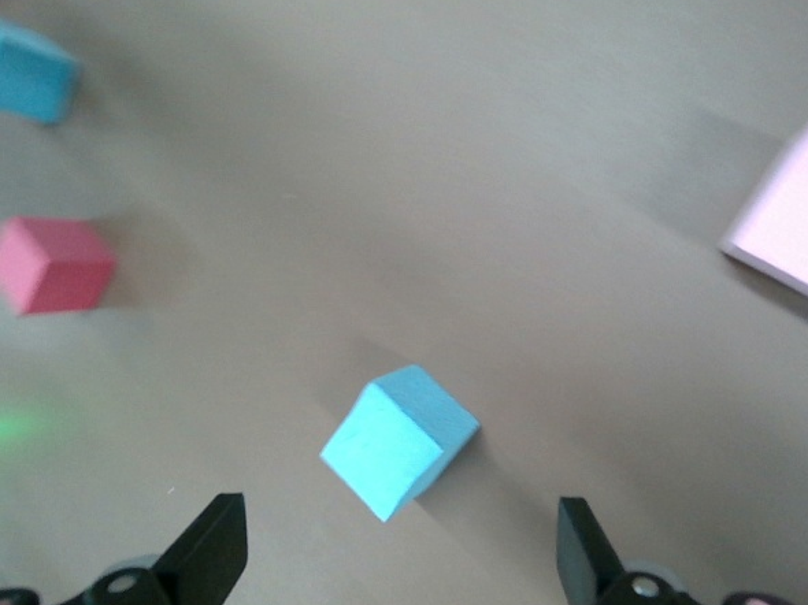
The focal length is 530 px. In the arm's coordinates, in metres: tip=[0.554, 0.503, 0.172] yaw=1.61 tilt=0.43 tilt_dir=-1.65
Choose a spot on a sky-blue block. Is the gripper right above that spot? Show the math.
Sky-blue block: pixel (406, 426)
Spot straight below the gripper: (541, 392)
Offset right in the picture ~ -0.064 m
Offset up in the picture ~ -0.013 m
Picture right, in the arm's axes = (cos(yaw), sin(yaw)) = (cos(1.61), sin(1.61)) = (-0.039, 0.999)
Picture up, in the arm's axes = (-sin(yaw), cos(yaw)) = (-0.999, -0.039)
Move = offset right * picture right + offset up * picture up = -0.064 * (-0.039, 0.999) + (-0.013) * (-0.999, -0.039) = (0.015, -0.063) m
Goal = tip + move = (0.554, 0.503) + (0.015, -0.063) = (0.569, 0.440) m
Distance to move = sqrt(0.015**2 + (-0.063)**2) = 0.065 m
Lined up (within 0.02 m)? 0.065 >= 0.02, so no
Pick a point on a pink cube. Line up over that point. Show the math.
Pink cube: pixel (56, 264)
Spot straight below the gripper: (541, 392)
Offset right in the picture ~ -0.388 m
Offset up in the picture ~ 0.088 m
Picture right, in the arm's axes = (cos(yaw), sin(yaw)) = (cos(1.61), sin(1.61)) = (-0.039, 0.999)
Picture up, in the arm's axes = (-sin(yaw), cos(yaw)) = (-0.999, -0.039)
Move = offset right * picture right + offset up * picture up = -0.388 * (-0.039, 0.999) + 0.088 * (-0.999, -0.039) = (-0.073, -0.391) m
Goal = tip + move = (0.554, 0.503) + (-0.073, -0.391) = (0.481, 0.112) m
Distance to move = sqrt((-0.073)**2 + (-0.391)**2) = 0.398 m
Lined up to begin with (within 0.02 m)? 0.398 >= 0.02, so no
